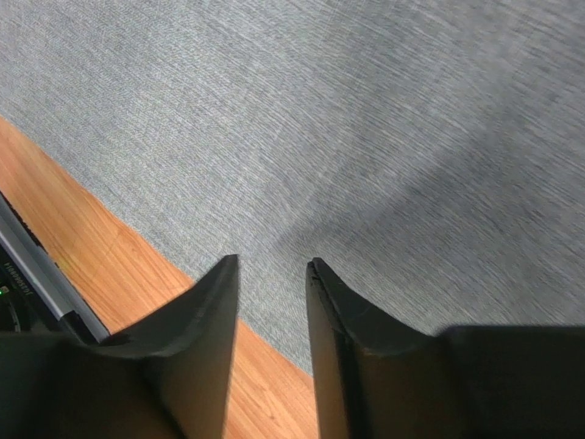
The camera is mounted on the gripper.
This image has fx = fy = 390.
what is distance of the surface at <150, 328> to the camera
1. 12.5 cm
2. 8.1 cm
3. 19.2 cm
2
Is the surface at <568, 126> nearer the camera than the surface at <545, 339> is?
1. Yes
2. No
2
What's nearer the camera in this picture, the surface at <110, 39> or the surface at <2, 294>?
1. the surface at <2, 294>
2. the surface at <110, 39>
2
Along the viewing direction, how far away is the surface at <548, 123>?
1. 6.9 cm
2. 11.4 cm
3. 4.2 cm
4. 2.5 cm
2
What's the range from the camera to the surface at <565, 168>?
1. 17.9 cm
2. 11.5 cm
2
how far apart the surface at <2, 294> and the surface at <150, 328>
1. 29.2 cm
2. 15.3 cm
1
Give the 3D distance separating the surface at <545, 339> and the surface at <110, 39>.
1. 21.0 cm
2. 2.2 cm
3. 4.6 cm
4. 9.9 cm
1
